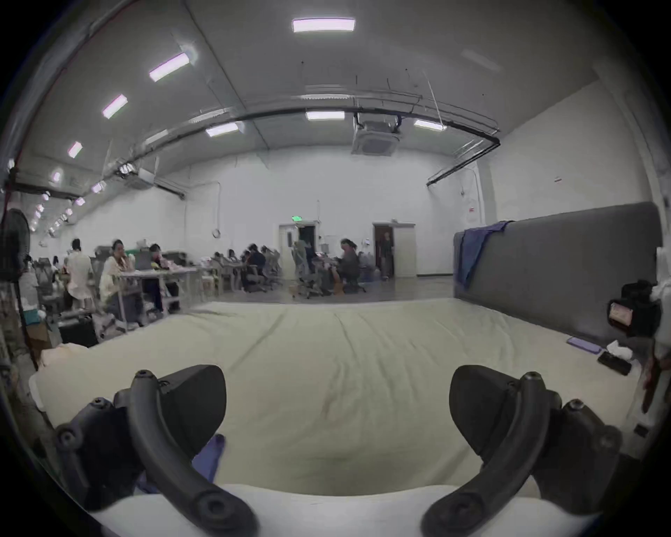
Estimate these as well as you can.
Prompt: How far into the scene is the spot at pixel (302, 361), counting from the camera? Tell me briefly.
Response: The spot at pixel (302, 361) has a depth from the camera of 0.593 m.

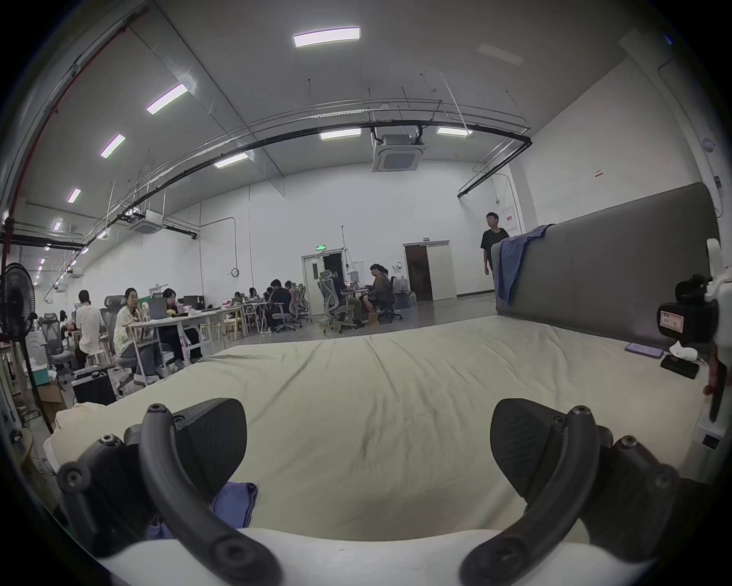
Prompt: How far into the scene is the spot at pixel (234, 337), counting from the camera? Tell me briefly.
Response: The spot at pixel (234, 337) has a depth from the camera of 4.304 m.

